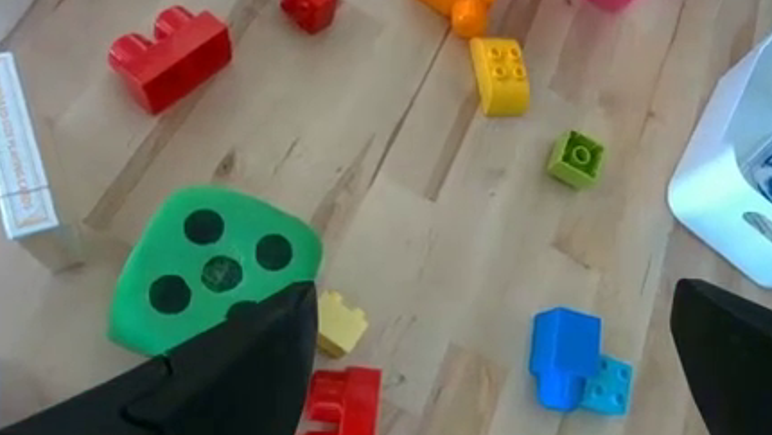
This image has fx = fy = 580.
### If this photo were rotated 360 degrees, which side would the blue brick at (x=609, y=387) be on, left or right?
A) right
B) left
A

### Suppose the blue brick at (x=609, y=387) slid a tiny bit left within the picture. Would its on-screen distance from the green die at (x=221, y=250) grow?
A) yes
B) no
B

